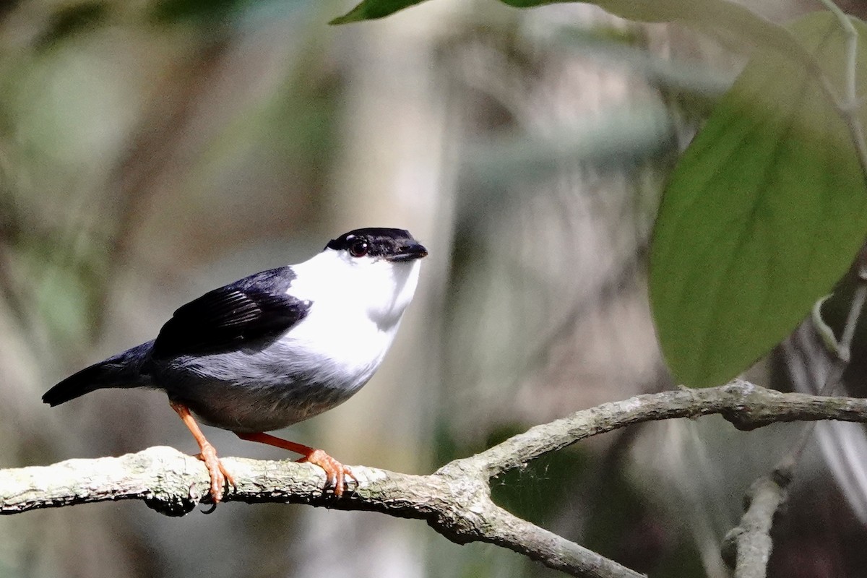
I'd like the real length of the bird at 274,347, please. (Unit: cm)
9.7
